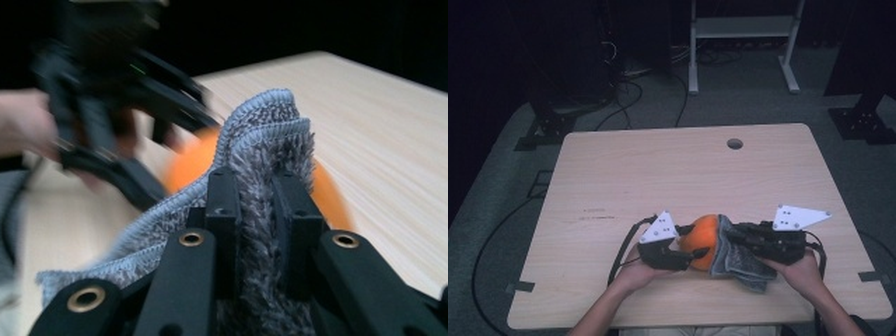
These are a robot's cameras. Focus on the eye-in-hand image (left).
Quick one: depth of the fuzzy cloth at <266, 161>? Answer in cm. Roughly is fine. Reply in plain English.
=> Relative to the camera, the fuzzy cloth at <266, 161> sits at a depth of 10 centimeters.
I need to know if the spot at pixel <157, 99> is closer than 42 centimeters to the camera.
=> yep
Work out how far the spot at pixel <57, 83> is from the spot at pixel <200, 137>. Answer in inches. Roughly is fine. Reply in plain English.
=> A string stretched from the spot at pixel <57, 83> to the spot at pixel <200, 137> would measure 4 inches.
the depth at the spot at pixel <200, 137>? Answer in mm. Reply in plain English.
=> The estimated depth of the spot at pixel <200, 137> from the camera is 197 millimeters.
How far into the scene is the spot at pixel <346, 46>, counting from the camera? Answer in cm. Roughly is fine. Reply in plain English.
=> The z-distance from the camera to the spot at pixel <346, 46> is 135 centimeters.
